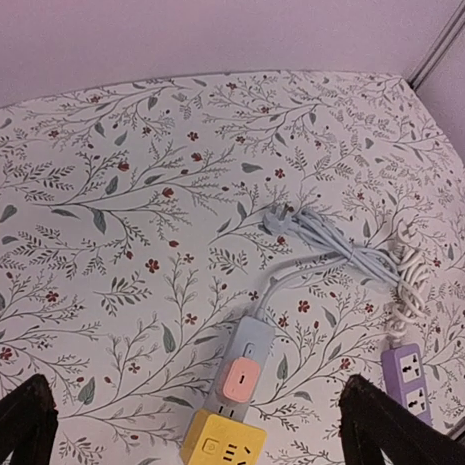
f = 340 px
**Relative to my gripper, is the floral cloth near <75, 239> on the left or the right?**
Pretty sure it's left.

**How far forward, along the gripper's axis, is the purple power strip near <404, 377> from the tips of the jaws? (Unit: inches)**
7.0 in or so.

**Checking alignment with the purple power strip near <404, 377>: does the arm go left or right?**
Right, I think.

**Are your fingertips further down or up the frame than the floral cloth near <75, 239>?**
The fingertips are further down in the frame.

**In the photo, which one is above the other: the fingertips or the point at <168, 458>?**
The fingertips appear above the point at <168, 458> in the photo.

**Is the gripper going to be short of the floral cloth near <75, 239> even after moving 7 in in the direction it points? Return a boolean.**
True

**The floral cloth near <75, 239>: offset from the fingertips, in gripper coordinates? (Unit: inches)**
The gripper should go 6.0 in left, 4.0 in down and 11.9 in forward.

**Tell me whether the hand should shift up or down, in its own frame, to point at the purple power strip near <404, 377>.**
It's down.

